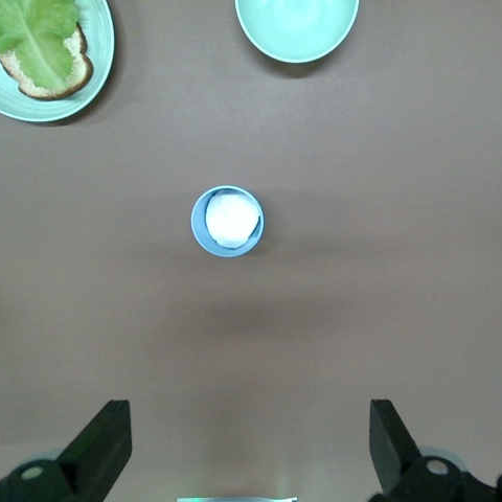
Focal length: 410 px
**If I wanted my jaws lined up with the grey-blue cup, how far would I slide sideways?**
6.4 cm left

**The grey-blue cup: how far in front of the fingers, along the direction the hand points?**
35.2 cm

